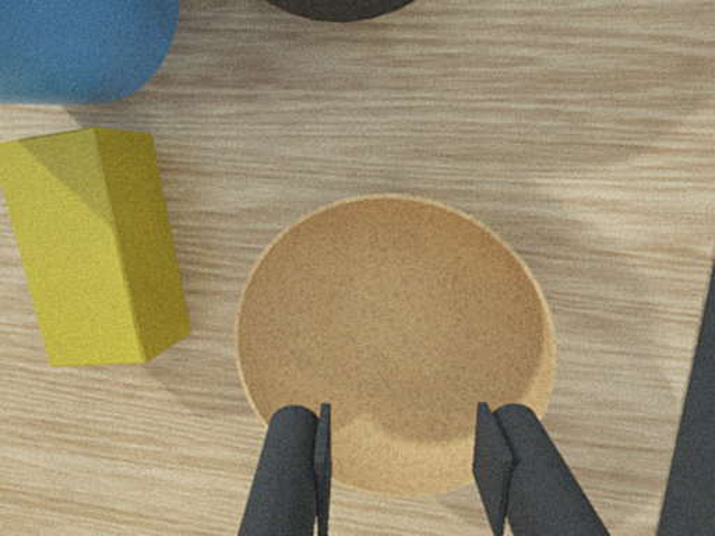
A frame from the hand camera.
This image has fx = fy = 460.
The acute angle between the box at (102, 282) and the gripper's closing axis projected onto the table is 83°.
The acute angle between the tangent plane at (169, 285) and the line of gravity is 0°.
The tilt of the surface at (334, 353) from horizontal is 38°.
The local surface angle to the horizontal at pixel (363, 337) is 0°.
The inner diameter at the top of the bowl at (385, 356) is 9 cm.
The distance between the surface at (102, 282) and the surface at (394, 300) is 10 cm.
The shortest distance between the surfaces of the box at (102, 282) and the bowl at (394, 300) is 4 cm.
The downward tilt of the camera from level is 74°.
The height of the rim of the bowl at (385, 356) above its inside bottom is 4 cm.
